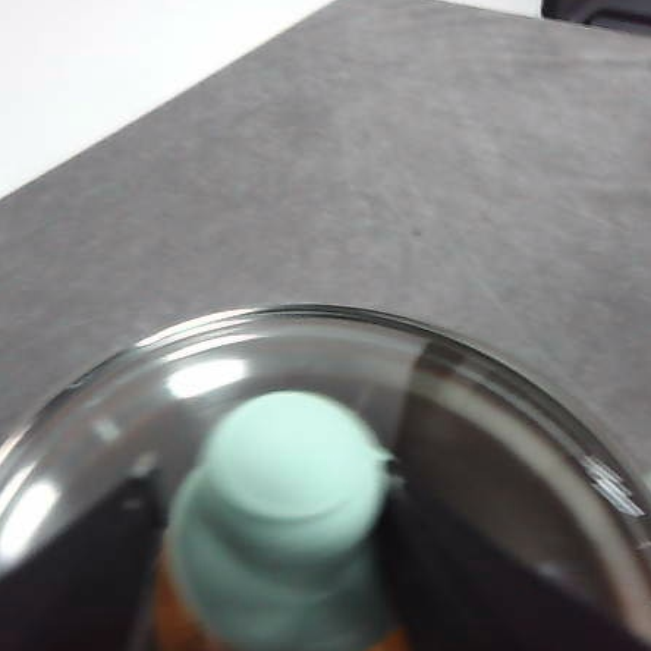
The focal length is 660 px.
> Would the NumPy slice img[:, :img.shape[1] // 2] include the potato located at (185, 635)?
Yes.
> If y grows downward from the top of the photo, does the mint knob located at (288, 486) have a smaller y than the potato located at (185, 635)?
Yes.
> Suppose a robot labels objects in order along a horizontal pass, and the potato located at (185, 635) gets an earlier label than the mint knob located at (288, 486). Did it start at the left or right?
Left.
